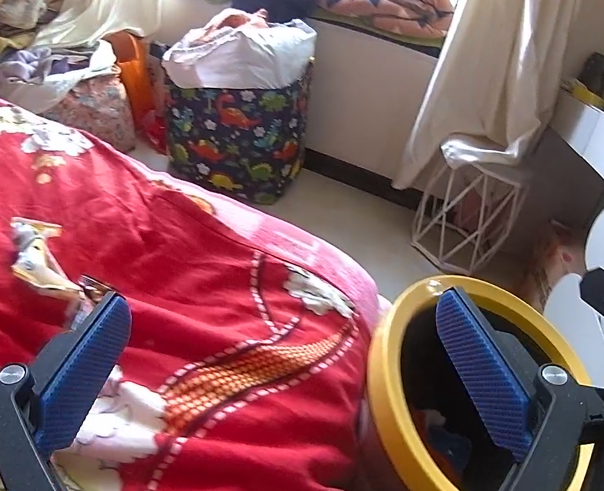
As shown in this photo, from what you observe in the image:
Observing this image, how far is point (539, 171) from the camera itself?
121.9 centimetres

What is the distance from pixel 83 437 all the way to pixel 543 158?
1.521m

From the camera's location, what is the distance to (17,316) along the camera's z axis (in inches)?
8.60

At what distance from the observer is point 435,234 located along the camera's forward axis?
1417 mm

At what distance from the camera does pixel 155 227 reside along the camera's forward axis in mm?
330

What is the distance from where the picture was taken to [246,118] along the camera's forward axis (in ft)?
3.639

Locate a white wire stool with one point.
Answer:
(468, 209)

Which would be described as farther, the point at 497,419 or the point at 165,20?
the point at 165,20

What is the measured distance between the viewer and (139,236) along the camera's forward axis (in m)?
0.324

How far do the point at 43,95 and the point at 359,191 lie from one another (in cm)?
129.5

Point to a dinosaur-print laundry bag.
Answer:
(240,135)

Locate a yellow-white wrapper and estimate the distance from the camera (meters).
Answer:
[36, 256], 0.226 meters

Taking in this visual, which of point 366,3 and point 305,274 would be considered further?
point 366,3

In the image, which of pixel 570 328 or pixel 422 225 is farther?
pixel 422 225

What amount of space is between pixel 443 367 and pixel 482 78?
1.079 metres

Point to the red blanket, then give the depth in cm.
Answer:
[218, 269], 32.9 cm

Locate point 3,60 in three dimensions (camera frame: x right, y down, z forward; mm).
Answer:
(-1170, -682, 990)

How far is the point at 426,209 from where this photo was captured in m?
1.427

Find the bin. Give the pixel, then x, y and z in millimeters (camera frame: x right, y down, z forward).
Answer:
[385, 391], at (56, 97, 231)

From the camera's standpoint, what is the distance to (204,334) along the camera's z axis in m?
0.269

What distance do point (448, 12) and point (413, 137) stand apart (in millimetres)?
516

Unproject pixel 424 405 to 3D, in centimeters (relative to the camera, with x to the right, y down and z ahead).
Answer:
(15.9, 21.1, 44.0)
